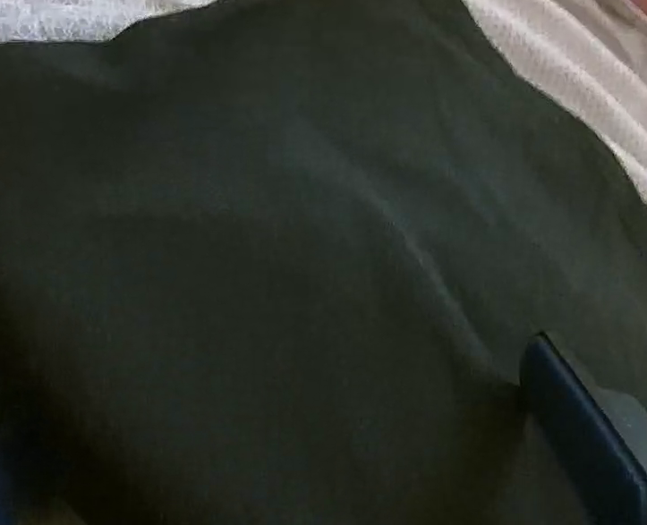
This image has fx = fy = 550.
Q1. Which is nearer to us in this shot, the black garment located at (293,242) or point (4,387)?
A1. point (4,387)

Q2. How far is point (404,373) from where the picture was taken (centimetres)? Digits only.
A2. 10.6

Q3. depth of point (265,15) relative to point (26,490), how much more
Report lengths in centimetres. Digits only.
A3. 7.5

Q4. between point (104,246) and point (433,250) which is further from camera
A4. point (433,250)

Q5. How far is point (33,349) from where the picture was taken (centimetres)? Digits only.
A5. 7.7

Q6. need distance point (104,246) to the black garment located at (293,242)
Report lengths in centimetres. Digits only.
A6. 3.7

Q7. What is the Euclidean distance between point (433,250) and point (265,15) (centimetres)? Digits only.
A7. 8.7

